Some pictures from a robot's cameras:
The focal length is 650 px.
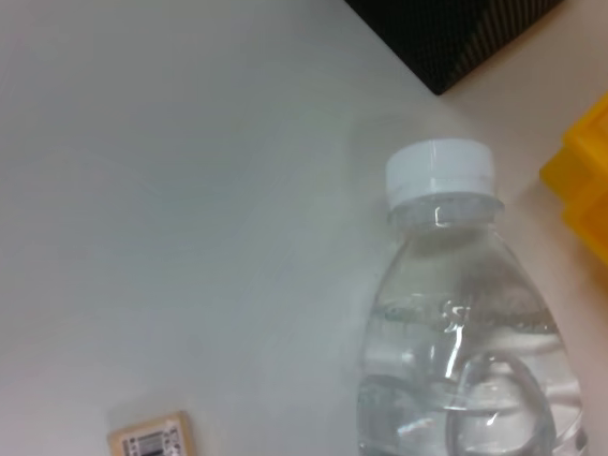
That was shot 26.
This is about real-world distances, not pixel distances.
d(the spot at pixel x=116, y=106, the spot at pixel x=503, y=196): 13.9 centimetres
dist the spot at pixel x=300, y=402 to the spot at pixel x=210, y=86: 11.5 centimetres
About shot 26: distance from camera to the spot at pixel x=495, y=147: 23.2 centimetres
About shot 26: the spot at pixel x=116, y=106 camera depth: 23.0 centimetres
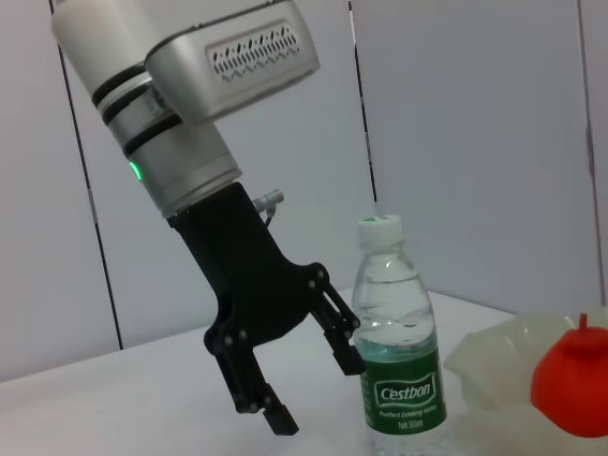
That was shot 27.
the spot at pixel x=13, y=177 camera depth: 80.6 centimetres
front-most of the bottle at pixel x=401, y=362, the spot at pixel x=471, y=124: the bottle at pixel x=401, y=362
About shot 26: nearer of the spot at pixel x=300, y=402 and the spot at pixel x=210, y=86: the spot at pixel x=300, y=402
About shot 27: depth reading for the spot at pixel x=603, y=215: 63.5 centimetres
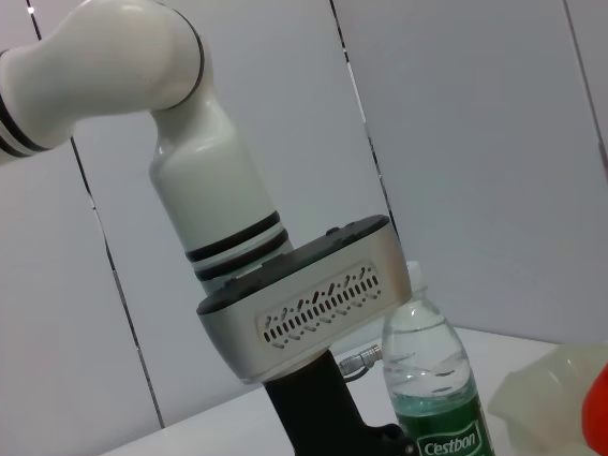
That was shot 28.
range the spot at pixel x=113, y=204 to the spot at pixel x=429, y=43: 44.4 centimetres
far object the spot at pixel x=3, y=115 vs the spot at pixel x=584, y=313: the spot at pixel x=584, y=313
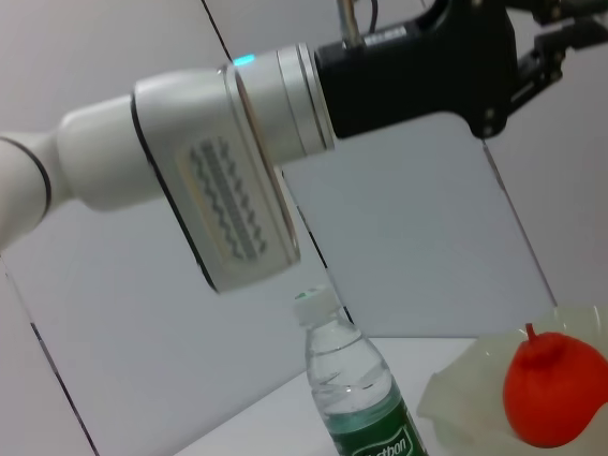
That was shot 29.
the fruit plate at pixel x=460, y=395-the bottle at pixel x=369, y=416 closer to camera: the bottle
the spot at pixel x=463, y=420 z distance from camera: 51.2 centimetres
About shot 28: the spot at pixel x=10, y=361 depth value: 79.8 centimetres
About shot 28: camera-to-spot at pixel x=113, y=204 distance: 83.9 centimetres
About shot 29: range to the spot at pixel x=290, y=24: 82.3 centimetres
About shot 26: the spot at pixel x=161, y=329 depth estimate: 20.7 centimetres
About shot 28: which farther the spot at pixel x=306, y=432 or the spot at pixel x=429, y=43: the spot at pixel x=429, y=43
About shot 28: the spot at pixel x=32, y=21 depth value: 80.3 centimetres
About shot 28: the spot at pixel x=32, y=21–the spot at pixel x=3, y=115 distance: 51.9 centimetres
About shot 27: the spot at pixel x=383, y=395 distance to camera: 46.1 centimetres
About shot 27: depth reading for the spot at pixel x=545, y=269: 71.8 centimetres
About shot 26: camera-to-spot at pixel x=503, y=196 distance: 22.7 centimetres
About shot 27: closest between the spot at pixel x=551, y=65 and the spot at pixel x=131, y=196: the spot at pixel x=551, y=65
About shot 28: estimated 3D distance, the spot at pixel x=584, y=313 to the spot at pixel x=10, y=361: 66.5 centimetres
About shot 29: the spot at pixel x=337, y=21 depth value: 75.1 centimetres
